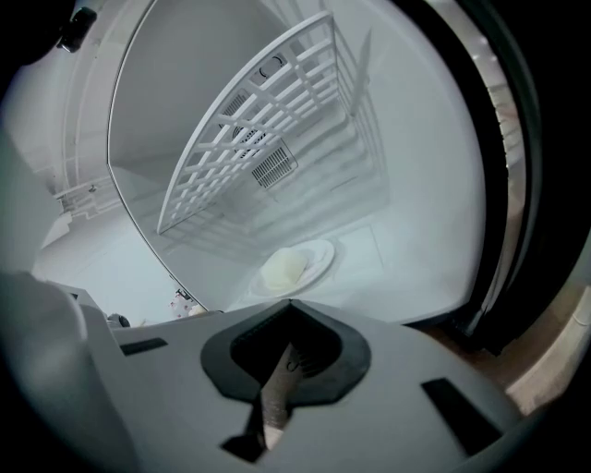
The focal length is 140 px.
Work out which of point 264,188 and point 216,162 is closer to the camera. point 216,162
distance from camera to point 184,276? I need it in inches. 8.7 in
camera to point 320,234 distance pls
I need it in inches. 12.1 in
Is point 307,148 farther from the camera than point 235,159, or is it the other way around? point 307,148
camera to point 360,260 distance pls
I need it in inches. 6.7 in
